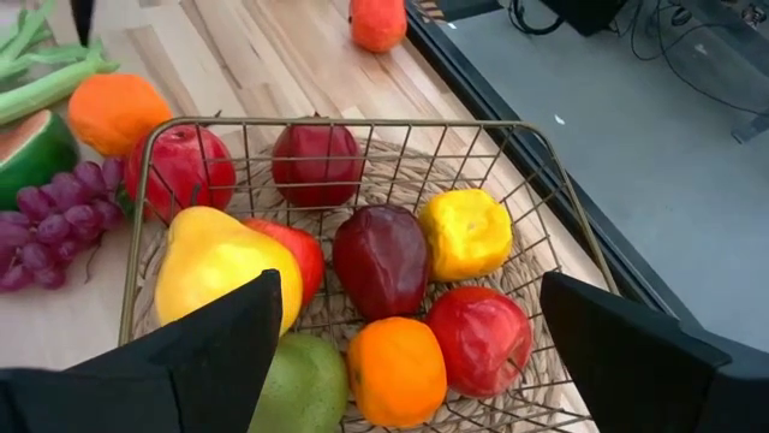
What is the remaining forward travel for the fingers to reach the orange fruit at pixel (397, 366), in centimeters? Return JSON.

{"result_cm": 10.6}

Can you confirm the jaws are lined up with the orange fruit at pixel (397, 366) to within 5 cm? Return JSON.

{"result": false}

